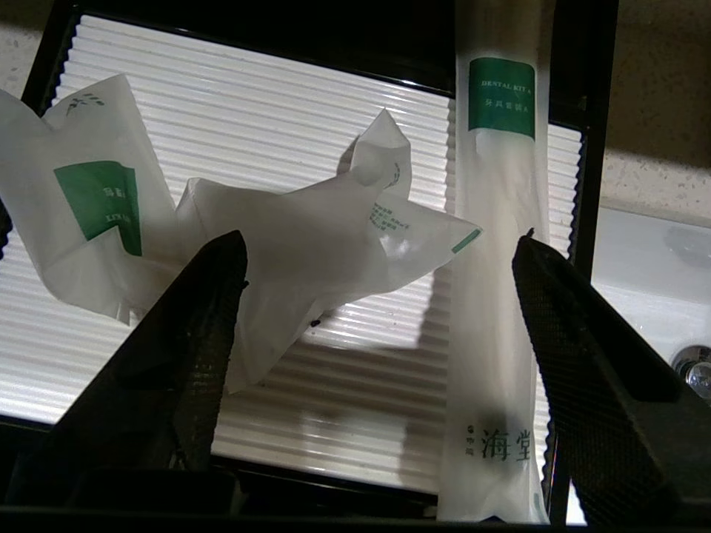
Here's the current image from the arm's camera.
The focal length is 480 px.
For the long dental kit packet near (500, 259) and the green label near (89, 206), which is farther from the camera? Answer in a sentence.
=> Of the long dental kit packet near (500, 259) and the green label near (89, 206), the more distant from the viewpoint is the long dental kit packet.
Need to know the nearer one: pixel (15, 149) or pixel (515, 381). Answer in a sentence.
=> Of pixel (15, 149) and pixel (515, 381), the one in front from the camera's view is pixel (15, 149).
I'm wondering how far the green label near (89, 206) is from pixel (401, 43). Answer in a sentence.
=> Taking depth into account, pixel (401, 43) and the green label near (89, 206) are 5.1in apart.
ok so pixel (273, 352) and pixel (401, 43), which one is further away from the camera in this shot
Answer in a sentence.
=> Ranking pixel (273, 352) and pixel (401, 43) by depth, the farther comes out as pixel (401, 43).
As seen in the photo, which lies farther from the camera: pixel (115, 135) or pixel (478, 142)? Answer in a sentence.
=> Between pixel (115, 135) and pixel (478, 142), the greater distance from the camera belongs to pixel (478, 142).
